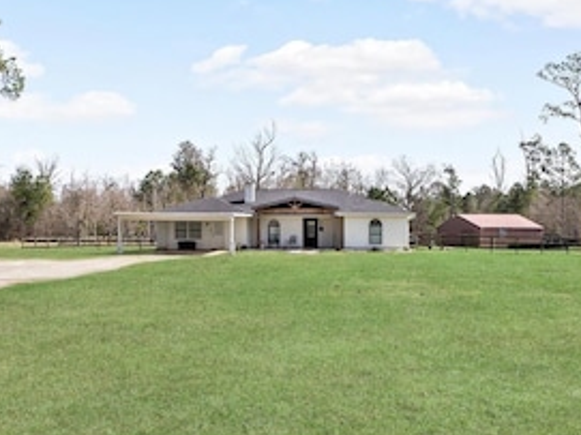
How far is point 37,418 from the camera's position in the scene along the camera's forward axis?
5.62 m

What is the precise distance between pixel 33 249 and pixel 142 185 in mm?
25778

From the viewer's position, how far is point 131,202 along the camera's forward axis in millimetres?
67018

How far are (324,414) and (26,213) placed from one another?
5598cm

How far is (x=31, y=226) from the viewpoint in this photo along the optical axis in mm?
58195

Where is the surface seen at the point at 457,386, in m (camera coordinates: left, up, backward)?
(-1.55, -1.57, -6.56)

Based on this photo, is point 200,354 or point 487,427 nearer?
point 487,427

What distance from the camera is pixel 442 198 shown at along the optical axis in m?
66.2

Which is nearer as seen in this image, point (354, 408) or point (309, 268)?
point (354, 408)

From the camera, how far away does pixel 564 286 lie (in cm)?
1550

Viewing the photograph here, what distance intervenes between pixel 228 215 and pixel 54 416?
3092cm

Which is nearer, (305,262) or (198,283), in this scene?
(198,283)

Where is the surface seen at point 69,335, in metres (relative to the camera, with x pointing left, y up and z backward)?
(2.86, -1.55, -9.40)

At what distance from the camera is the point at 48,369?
7369mm

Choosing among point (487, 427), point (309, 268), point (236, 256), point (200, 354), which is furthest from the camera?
point (236, 256)

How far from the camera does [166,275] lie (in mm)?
18903

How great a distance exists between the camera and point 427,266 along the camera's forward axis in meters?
21.9

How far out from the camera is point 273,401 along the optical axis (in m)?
6.03

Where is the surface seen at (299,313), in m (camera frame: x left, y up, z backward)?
(-0.14, -1.54, -11.38)

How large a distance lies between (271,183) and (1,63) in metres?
51.2

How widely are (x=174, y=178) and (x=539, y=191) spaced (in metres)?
32.9

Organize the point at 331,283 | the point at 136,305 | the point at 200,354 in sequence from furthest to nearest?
the point at 331,283 → the point at 136,305 → the point at 200,354

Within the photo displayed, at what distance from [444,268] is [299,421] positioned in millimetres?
16095
